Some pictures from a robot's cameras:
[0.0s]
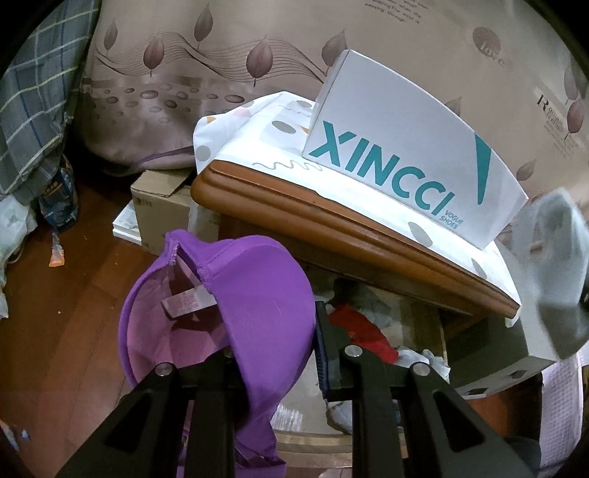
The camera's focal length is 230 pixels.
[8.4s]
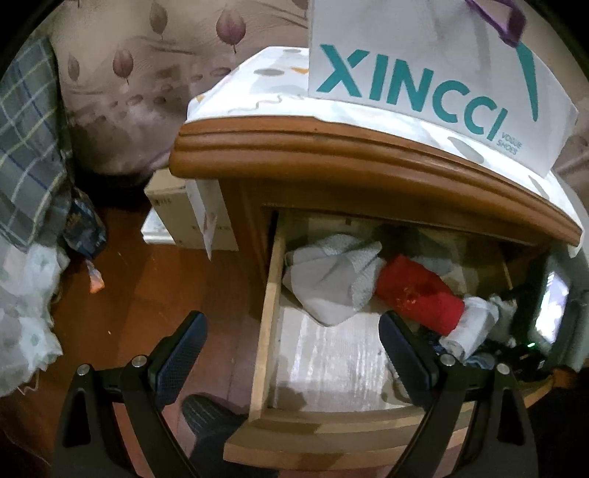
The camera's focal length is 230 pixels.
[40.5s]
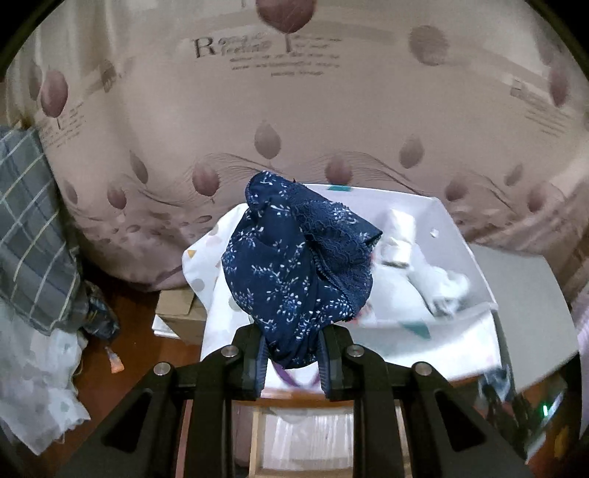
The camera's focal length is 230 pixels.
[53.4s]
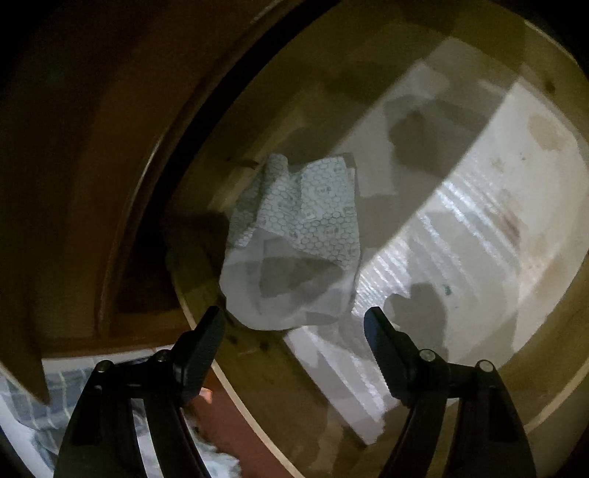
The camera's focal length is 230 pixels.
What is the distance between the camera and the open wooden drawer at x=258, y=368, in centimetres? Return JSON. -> {"estimate_cm": 14.7}
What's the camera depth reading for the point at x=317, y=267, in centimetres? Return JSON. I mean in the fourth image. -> {"estimate_cm": 13.7}
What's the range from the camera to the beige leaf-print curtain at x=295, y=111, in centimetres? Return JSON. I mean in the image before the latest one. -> {"estimate_cm": 34.6}
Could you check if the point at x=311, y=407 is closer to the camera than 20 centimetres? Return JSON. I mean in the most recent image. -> {"estimate": true}
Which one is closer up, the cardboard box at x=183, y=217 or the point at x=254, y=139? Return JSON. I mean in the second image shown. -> {"estimate": "point at x=254, y=139"}
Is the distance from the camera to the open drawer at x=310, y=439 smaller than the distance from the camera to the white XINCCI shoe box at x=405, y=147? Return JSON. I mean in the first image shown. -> {"estimate": false}
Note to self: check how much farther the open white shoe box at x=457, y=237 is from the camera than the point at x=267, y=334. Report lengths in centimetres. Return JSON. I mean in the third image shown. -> {"estimate_cm": 18.5}
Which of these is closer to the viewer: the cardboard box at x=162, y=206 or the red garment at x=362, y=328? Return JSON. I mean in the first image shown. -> {"estimate": "red garment"}
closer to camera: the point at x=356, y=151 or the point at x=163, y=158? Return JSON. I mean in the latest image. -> {"estimate": "point at x=163, y=158"}
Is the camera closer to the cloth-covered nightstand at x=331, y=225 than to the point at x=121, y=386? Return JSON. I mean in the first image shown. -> {"estimate": true}
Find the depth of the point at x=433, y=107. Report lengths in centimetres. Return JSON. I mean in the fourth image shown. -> {"estimate_cm": 12.3}
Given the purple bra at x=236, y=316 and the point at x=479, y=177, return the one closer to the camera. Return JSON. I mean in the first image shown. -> {"estimate": "purple bra at x=236, y=316"}
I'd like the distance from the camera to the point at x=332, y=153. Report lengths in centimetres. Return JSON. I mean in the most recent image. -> {"estimate_cm": 16.6}
